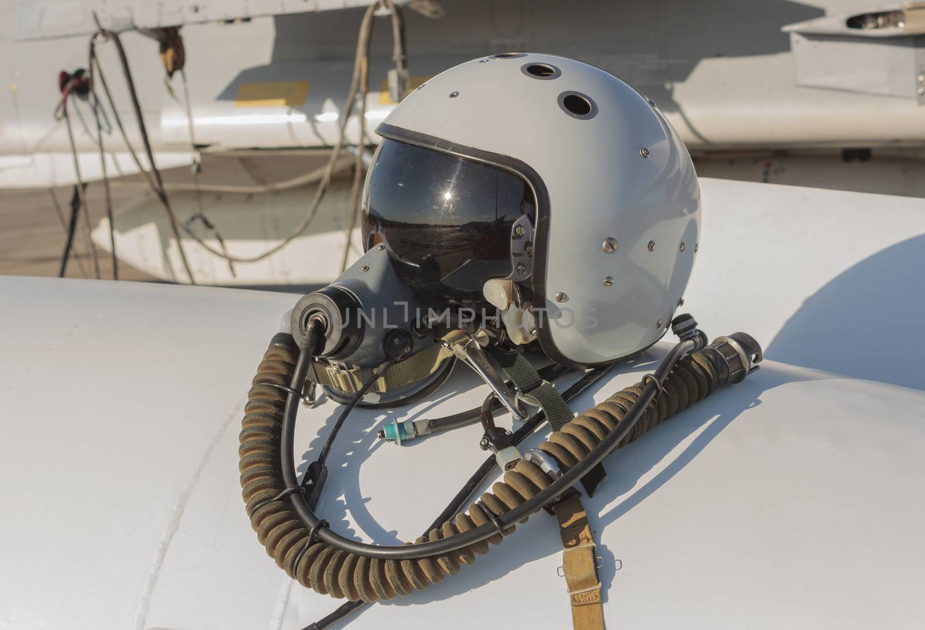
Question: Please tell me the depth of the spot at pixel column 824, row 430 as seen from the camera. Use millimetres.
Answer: 843 millimetres.

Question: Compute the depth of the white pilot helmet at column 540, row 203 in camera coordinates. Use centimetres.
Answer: 88.7 centimetres.

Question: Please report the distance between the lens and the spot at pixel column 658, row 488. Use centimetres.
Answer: 81.5 centimetres.

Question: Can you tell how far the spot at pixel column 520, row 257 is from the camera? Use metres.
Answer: 0.903 metres.

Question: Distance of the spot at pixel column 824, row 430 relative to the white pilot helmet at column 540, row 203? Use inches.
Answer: 10.9 inches.

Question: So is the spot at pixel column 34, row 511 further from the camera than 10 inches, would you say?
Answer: Yes.

